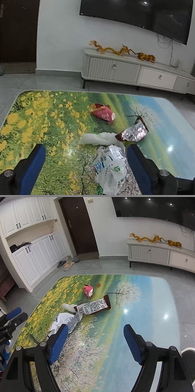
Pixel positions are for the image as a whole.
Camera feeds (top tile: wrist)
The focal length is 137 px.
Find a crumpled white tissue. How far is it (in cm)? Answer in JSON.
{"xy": [97, 138], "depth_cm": 26.7}
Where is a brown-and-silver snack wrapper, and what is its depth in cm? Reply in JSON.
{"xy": [134, 133], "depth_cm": 26.9}
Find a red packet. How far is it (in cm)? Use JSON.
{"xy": [103, 113], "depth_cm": 34.1}
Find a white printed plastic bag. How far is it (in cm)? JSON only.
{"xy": [109, 169], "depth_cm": 18.6}
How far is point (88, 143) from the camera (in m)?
0.28
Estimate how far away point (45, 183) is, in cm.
19.3
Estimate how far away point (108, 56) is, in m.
1.35
